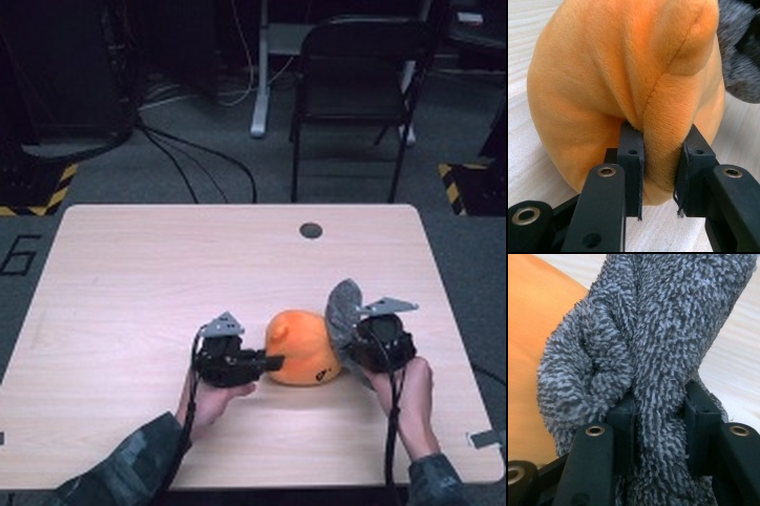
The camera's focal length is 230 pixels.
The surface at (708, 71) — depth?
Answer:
0.086 meters
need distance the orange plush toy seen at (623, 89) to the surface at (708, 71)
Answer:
0.033 meters
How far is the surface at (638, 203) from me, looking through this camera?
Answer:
0.081 meters
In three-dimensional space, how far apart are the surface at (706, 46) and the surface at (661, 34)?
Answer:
0.014 meters
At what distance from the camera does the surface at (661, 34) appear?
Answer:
0.068 meters
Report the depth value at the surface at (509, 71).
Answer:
0.192 meters
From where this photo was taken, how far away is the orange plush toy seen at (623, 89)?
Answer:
0.081 meters
